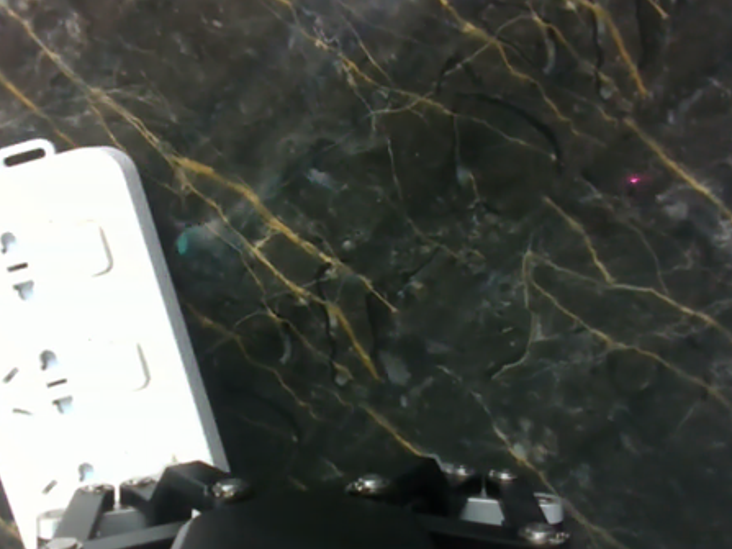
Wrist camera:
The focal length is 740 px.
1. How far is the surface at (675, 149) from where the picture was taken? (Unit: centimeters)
~28.8 centimeters
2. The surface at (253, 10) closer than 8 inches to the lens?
No
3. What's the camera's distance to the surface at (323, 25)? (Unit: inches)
~10.6 inches
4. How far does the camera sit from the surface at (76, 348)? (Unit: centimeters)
~24.6 centimeters
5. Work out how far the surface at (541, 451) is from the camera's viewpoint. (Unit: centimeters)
~30.2 centimeters
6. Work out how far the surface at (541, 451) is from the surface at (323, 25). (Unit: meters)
~0.185 meters
